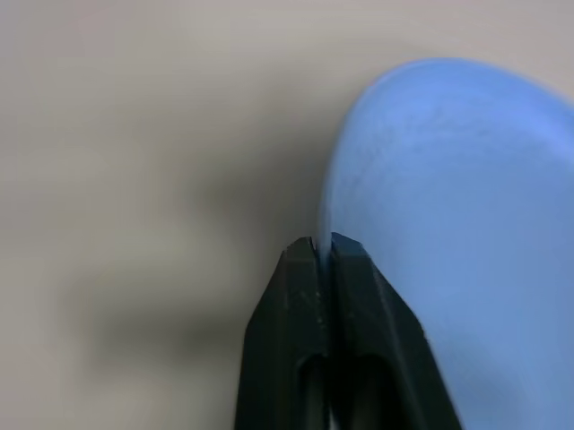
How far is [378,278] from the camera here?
0.241 feet

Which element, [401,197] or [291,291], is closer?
[291,291]

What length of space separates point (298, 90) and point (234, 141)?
0.037m

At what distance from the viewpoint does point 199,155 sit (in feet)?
0.401

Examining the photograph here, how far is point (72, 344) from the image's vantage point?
8.9 centimetres

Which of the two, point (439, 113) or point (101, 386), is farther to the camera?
point (439, 113)

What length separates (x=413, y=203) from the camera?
0.132m

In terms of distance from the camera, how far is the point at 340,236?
9.6 cm

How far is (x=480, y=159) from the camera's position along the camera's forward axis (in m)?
0.157

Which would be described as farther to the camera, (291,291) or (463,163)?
(463,163)

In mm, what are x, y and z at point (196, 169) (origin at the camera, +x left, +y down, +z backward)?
(30, -16, -120)

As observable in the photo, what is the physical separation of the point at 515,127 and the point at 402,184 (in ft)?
0.260

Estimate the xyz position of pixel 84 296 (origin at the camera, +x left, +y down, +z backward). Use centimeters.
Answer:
(5.4, 2.1, -9.5)

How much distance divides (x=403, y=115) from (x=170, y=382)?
0.125m

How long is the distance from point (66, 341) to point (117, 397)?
0.063 feet

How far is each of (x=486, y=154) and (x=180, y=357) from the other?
151 mm

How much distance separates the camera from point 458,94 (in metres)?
0.152

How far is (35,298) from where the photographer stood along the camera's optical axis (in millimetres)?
91

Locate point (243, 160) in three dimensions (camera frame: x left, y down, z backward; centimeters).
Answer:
(1.5, -2.0, -12.5)

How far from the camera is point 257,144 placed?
0.129m

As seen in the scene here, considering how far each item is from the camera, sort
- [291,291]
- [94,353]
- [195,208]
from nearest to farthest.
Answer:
[291,291]
[94,353]
[195,208]

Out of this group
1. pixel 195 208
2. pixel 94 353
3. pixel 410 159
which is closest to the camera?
pixel 94 353

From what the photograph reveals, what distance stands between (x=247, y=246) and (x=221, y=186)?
0.023 m
